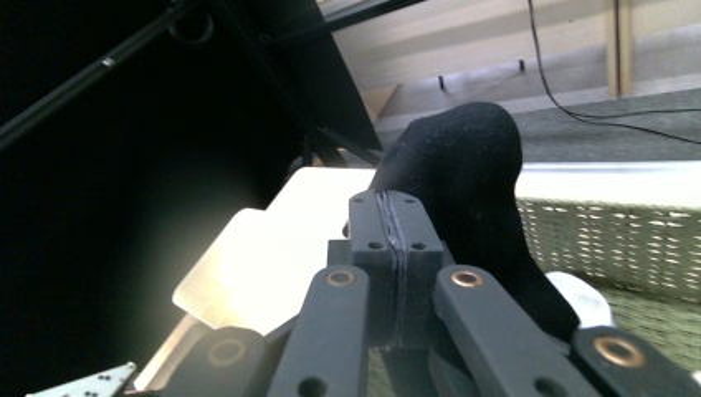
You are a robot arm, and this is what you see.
Prompt: From the camera's point of view, which is nearer: the sock at (472,156) or the spot at pixel (422,27)?
Response: sock at (472,156)

Prompt: For this image, is the spot at pixel (222,119) less than 2 meters away from the camera? (Y/N)
Response: Y

Prompt: how far past the spot at pixel (639,207) is the spot at pixel (57,341), depth-wise
[meters] Number only.
Response: 0.85

Prompt: Find the distance between the spot at pixel (81,316) and the camera. [meters] Number only.
Response: 1.17

Prompt: From where this photo was taken, how far away is the spot at pixel (232,136) in meters? Number only.
Response: 1.55

Prompt: Report the depth value at the spot at pixel (412,68). [meters] Number only.
Response: 1.70

Prompt: Checking: how far is the spot at pixel (412,68) from the sock at (472,156) in meters? Number only.
Response: 1.69

